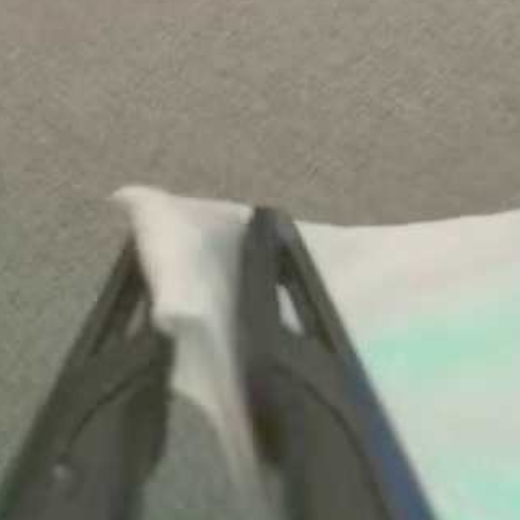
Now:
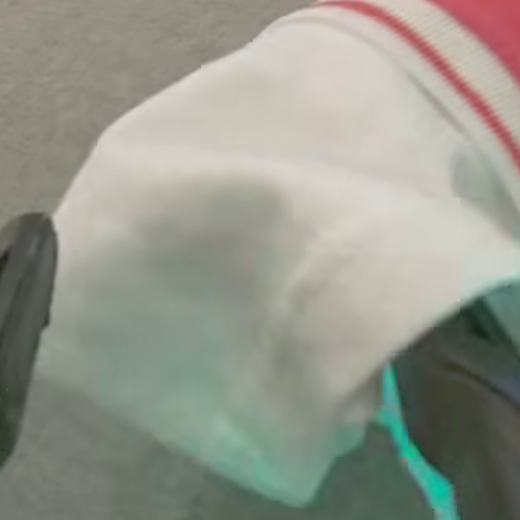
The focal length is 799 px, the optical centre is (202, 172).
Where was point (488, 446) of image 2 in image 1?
on the gripper
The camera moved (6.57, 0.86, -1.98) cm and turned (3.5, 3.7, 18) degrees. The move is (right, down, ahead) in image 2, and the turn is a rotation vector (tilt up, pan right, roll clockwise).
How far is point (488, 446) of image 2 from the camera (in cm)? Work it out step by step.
Match in image 1: it moves with the camera, so can't triangulate
Depth ≈ 7.2 cm
